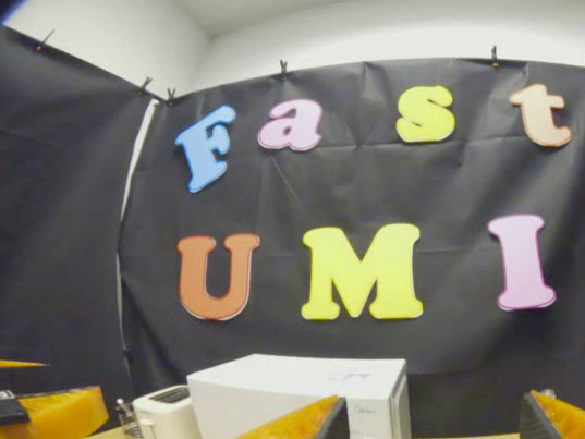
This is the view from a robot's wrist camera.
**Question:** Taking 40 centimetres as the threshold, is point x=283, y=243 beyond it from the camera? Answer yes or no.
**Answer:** Yes.

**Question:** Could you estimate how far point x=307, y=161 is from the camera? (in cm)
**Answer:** 111.6

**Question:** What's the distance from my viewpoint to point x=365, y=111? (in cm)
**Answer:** 111.6

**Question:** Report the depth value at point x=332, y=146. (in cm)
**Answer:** 110.9

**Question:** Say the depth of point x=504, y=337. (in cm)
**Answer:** 71.7

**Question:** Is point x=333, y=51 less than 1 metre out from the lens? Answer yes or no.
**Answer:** No.

